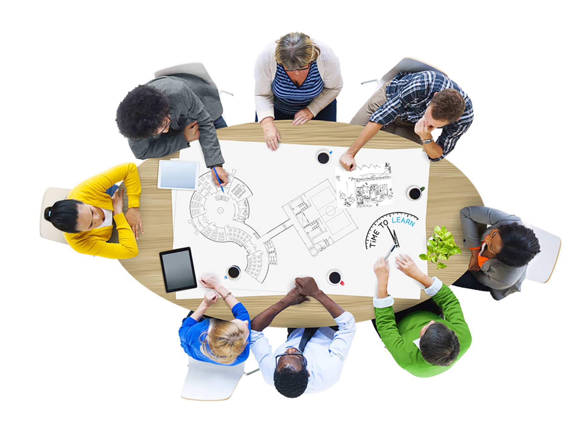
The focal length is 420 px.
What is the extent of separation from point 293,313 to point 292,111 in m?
1.37

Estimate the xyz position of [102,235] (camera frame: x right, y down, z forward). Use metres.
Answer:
(-1.19, 0.10, 2.64)

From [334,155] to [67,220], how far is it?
161 centimetres

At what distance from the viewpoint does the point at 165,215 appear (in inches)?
108

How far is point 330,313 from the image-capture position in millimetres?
2672

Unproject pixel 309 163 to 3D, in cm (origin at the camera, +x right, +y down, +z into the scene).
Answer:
(11, -37, 276)

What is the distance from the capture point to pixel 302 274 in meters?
2.72

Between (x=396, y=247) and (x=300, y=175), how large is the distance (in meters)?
0.77

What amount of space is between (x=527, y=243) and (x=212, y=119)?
211cm

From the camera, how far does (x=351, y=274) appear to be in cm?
272

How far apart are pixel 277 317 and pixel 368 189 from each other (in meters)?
1.00

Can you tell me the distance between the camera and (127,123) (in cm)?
230

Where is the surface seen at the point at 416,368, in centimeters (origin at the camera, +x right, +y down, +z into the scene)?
(75, 90, 257)

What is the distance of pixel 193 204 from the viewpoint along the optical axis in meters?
2.73

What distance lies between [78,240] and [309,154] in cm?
150

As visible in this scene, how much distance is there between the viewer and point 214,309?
8.93 feet

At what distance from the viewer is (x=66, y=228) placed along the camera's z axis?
2.32m

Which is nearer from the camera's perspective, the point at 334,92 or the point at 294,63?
the point at 294,63

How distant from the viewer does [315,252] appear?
8.95 ft
